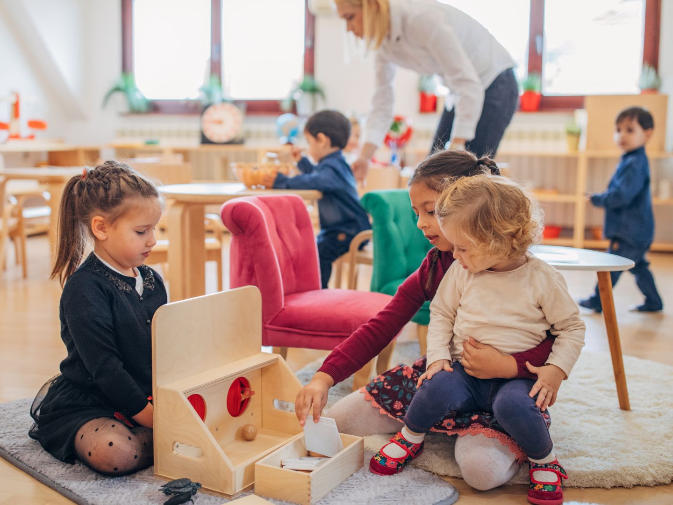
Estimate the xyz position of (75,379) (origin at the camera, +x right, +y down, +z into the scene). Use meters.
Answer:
(-0.58, 0.28, 1.60)

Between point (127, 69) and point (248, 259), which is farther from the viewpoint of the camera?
point (127, 69)

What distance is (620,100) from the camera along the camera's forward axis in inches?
209

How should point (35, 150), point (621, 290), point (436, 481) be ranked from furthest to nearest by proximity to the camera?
1. point (35, 150)
2. point (621, 290)
3. point (436, 481)

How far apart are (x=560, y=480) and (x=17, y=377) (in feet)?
5.42

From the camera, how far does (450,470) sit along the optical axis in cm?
161

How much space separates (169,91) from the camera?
21.9ft

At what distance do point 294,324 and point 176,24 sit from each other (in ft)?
17.3

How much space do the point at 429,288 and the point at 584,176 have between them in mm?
4122

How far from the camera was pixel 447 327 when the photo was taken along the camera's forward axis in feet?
5.41

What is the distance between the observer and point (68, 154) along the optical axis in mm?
6296

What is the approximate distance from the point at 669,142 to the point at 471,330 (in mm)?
4700

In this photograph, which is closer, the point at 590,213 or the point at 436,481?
the point at 436,481

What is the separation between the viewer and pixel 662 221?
5.70m

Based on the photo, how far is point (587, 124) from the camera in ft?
17.9

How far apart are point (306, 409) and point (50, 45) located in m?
5.60

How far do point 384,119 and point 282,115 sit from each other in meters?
2.94

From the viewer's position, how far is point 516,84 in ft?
9.28

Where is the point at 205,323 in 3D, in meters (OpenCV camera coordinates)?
(-0.28, 0.15, 1.55)

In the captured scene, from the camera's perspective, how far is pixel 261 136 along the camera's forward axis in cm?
643

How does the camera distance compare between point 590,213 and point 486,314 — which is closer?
point 486,314

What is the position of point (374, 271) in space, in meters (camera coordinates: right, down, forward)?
(0.13, 0.07, 2.45)

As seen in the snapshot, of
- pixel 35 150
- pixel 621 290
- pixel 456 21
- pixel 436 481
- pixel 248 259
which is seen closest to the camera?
pixel 436 481
